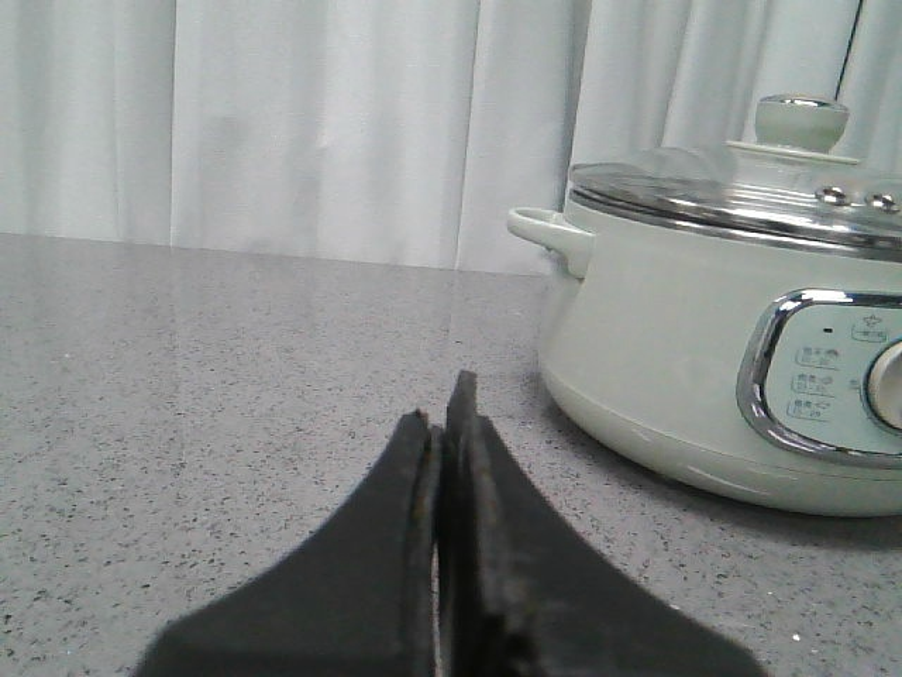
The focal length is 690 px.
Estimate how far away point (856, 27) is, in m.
0.732
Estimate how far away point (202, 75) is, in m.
0.705
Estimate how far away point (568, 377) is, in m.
0.371
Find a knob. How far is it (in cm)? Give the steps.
Location: (801, 123)
Endpoints: (796, 150), (804, 97)
Size in the image = sqrt((804 - 796)**2 + (150 - 97)**2) = 54 px
True size ~ 2.7 cm
Depth = focal length * true size / size in the image = 690 * 2.7 / 54 = 34.5 cm
